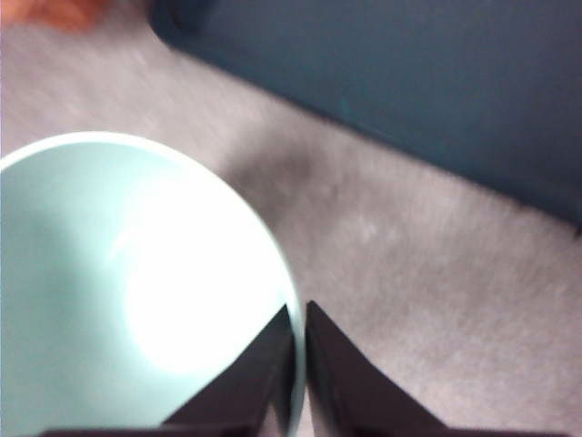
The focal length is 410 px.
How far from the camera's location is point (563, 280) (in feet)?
0.569

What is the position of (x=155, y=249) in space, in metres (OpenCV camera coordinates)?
(-0.058, 0.013, 0.167)

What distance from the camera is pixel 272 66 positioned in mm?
217

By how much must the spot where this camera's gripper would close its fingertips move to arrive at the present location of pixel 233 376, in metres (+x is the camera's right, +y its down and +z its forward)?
(-0.014, 0.002, -0.042)

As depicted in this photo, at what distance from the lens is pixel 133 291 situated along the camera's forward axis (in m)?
0.168

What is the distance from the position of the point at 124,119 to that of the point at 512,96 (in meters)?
0.202

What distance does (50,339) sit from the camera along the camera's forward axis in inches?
6.05

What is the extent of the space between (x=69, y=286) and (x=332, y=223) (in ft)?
0.376

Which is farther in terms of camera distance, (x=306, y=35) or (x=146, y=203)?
(x=306, y=35)

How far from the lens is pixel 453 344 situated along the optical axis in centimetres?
17.8

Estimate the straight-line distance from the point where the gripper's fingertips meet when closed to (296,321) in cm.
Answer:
2.0

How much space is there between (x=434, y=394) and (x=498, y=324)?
41mm

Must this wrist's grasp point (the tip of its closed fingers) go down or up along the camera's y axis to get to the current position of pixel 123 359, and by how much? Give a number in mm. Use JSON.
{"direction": "down", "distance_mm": 26}

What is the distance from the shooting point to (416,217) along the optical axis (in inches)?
7.51

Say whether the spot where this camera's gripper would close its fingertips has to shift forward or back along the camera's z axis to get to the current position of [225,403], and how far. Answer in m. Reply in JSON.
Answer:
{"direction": "back", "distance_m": 0.051}

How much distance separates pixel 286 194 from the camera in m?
0.206

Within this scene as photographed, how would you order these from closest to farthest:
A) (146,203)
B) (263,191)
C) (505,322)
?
(146,203) < (505,322) < (263,191)

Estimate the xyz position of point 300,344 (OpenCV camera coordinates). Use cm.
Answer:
(0.1, 3.2, 10.3)

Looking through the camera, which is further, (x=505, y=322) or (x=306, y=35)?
(x=306, y=35)

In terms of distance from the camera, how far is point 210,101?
225 millimetres

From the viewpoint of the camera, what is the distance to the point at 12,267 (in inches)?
5.65

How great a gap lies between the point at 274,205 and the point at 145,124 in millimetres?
90

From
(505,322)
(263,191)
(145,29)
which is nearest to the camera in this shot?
(505,322)

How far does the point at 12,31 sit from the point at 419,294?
0.980 ft

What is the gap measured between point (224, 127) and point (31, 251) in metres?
0.110

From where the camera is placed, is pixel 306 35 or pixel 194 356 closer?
pixel 194 356

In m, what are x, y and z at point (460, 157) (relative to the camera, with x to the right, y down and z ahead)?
(0.074, -0.027, 0.187)
